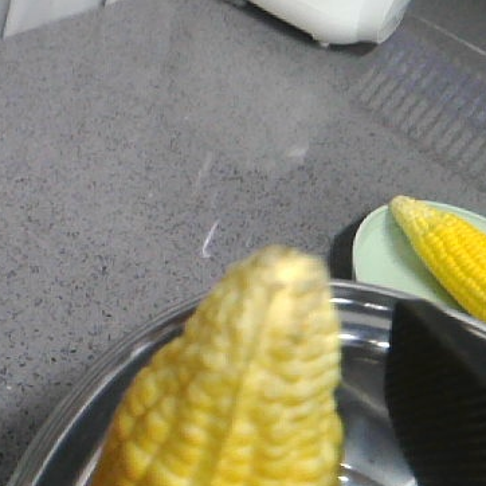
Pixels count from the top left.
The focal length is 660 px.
> how much distance between gripper fingers and the green plate located at (x=385, y=261)
Say it as you would aloud.
Thirty-seven centimetres
